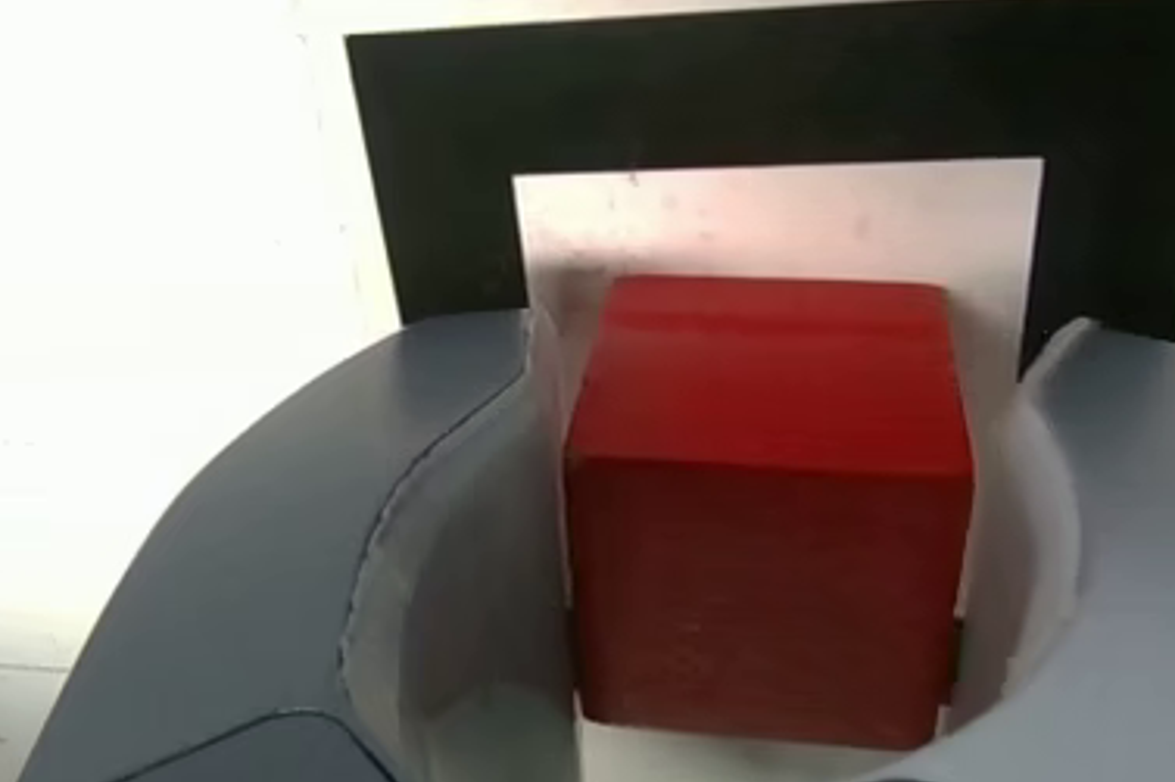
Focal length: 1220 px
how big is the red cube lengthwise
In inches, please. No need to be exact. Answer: 2 in.
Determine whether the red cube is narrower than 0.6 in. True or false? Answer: False.
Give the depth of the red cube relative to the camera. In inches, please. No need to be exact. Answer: 5 in.
